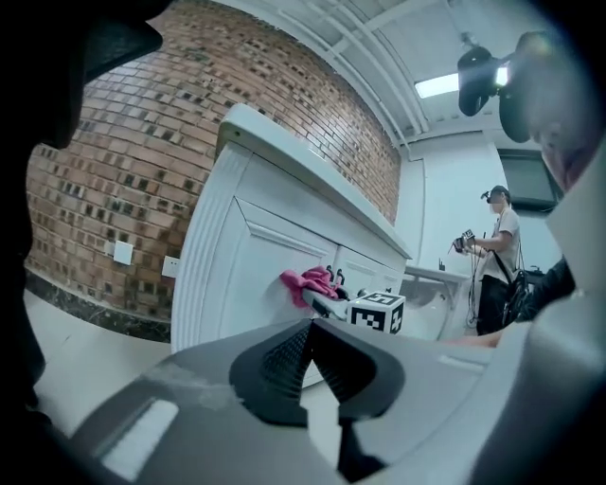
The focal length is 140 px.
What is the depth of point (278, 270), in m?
0.292
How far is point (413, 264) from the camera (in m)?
1.419
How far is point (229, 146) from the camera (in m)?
0.203
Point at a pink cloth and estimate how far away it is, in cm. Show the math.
Position in the image: (316, 278)
Edge pixels: (290, 290), (329, 280)
Size in pixels = √((329 − 290)² + (290 − 280)²) = 40 px
Physical size ≈ 8.9 cm
Depth = focal length × physical size / size in pixels = 140 × 8.9 / 40 = 31.1 cm
